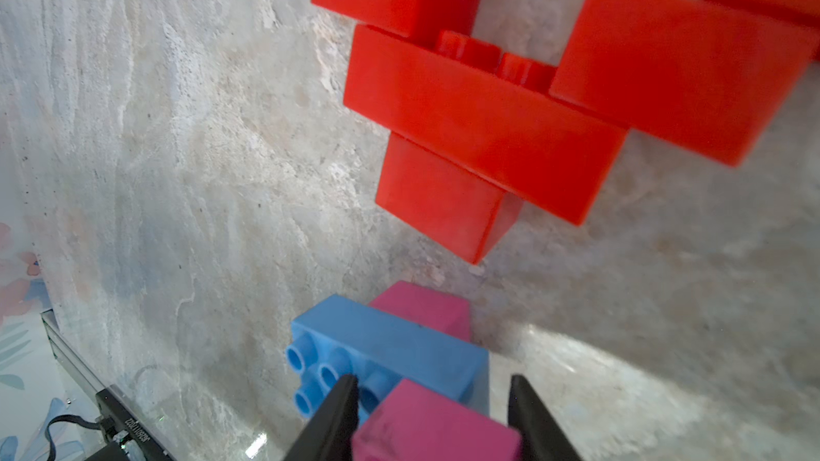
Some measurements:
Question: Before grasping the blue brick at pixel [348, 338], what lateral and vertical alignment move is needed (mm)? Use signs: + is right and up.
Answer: -28, +7

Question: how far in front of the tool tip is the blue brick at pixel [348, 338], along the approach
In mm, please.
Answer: 12

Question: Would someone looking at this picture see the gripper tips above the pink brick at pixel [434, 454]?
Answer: yes

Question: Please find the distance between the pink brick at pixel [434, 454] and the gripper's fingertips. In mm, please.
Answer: 26

